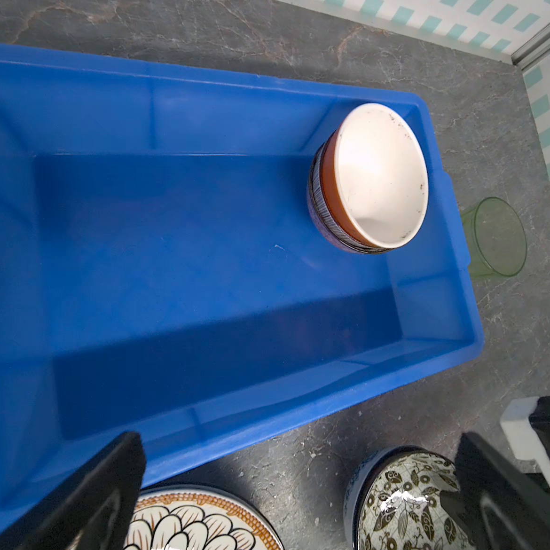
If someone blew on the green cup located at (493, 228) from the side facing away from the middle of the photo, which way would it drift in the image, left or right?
Left
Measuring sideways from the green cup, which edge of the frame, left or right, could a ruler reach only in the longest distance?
Left
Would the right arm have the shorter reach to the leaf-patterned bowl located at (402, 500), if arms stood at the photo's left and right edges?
Yes
